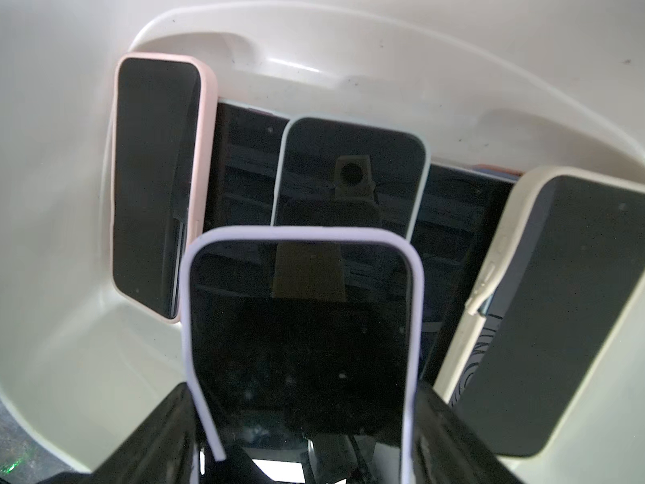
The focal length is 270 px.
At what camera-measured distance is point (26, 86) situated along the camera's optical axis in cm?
12.9

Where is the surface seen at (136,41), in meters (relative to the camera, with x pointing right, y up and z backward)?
(-0.126, 0.127, -0.173)

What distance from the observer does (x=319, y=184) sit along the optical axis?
14.3 cm

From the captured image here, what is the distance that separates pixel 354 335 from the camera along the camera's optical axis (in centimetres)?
8.7

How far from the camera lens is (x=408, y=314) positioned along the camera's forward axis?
8.8 cm

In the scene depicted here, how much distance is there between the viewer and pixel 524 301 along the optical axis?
0.452 ft

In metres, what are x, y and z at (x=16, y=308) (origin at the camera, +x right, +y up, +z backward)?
(-0.193, -0.039, -0.155)

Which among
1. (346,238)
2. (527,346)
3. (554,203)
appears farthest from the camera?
(527,346)

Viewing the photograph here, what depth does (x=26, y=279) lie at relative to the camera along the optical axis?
157 mm

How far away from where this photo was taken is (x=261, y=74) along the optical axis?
0.17m

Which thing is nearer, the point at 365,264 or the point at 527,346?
the point at 365,264

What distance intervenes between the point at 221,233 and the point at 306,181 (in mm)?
72

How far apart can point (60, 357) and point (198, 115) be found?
0.617 feet

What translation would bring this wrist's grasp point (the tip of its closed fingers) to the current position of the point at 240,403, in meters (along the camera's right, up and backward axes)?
(-0.020, 0.001, 0.009)

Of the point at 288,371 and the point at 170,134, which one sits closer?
the point at 288,371

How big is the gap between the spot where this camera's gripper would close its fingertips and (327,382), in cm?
1.3

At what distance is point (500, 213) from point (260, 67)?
0.16 meters

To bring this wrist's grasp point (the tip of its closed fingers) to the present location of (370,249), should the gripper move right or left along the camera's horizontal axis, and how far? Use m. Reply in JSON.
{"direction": "right", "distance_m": 0.022}

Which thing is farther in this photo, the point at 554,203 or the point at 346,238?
the point at 554,203

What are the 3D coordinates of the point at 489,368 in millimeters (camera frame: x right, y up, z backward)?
(85, -61, -148)

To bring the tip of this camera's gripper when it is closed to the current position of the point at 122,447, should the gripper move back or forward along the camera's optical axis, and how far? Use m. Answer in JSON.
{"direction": "back", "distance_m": 0.034}

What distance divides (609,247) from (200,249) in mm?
175

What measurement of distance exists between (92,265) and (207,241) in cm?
18.5

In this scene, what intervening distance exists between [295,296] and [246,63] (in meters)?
0.15

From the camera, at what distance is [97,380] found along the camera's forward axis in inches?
7.41

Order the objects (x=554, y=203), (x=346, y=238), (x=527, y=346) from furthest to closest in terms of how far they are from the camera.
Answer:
(x=527, y=346)
(x=554, y=203)
(x=346, y=238)

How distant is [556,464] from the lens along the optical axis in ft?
0.55
